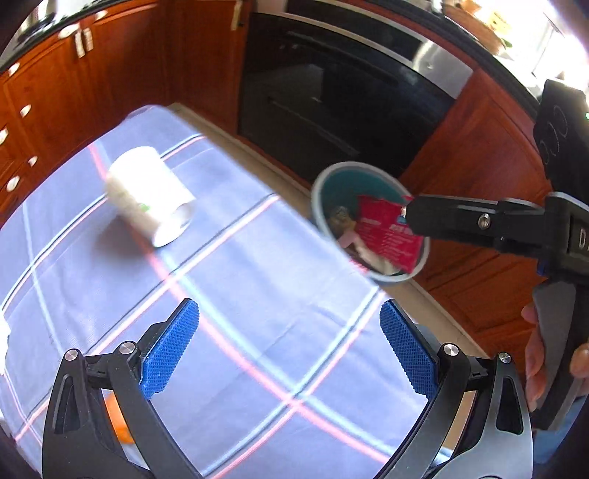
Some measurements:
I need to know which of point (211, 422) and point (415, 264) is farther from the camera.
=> point (415, 264)
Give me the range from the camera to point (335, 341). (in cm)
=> 19.4 centimeters
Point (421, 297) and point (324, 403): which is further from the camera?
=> point (421, 297)
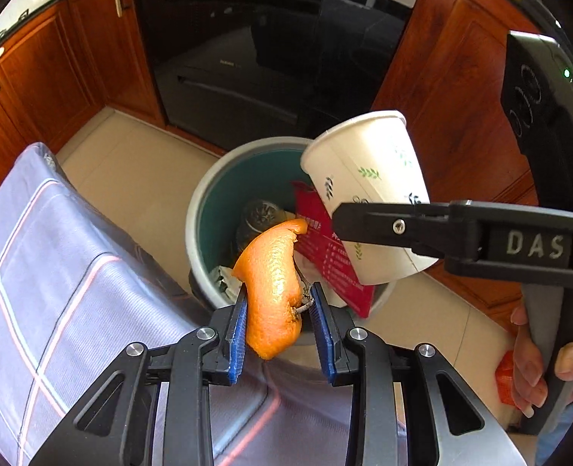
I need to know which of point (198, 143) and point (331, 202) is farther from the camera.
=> point (198, 143)
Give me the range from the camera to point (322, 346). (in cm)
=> 8.1 centimeters
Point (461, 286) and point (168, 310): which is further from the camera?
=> point (461, 286)
